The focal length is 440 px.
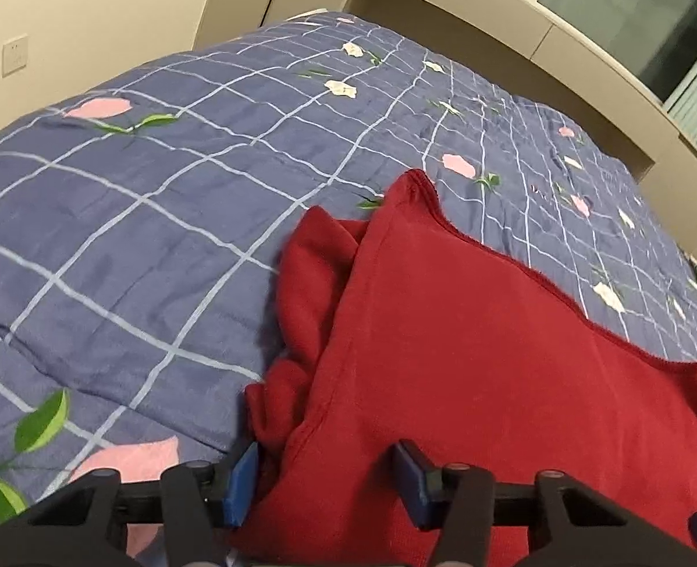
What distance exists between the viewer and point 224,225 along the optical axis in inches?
9.23

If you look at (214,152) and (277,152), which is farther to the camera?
(277,152)

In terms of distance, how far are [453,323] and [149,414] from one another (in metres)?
0.150

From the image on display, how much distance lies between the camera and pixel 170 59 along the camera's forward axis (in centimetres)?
39.0

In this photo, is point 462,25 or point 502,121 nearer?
point 502,121

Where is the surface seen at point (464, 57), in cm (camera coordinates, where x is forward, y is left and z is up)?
(153.8, -46.8, 92.2)

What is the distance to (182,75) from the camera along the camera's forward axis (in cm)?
36.0

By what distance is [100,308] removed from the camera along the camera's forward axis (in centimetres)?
16.9

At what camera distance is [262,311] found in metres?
0.207

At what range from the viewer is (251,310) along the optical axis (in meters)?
0.204

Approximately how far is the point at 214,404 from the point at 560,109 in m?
1.839

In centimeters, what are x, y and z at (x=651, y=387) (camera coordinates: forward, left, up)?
(31.4, -27.7, -8.2)

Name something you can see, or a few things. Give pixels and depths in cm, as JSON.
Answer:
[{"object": "blue checked bedspread", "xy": [103, 220], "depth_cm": 19.8}, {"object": "socket", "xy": [14, 54], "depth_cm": 73.0}, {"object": "dark red knit garment", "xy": [487, 348], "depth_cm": 21.6}]

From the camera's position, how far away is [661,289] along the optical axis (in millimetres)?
540

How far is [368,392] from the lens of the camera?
16.6 centimetres

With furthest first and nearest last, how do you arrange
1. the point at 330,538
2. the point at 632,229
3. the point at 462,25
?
the point at 462,25
the point at 632,229
the point at 330,538

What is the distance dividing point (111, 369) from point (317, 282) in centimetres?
10.3

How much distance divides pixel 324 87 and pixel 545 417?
0.421m
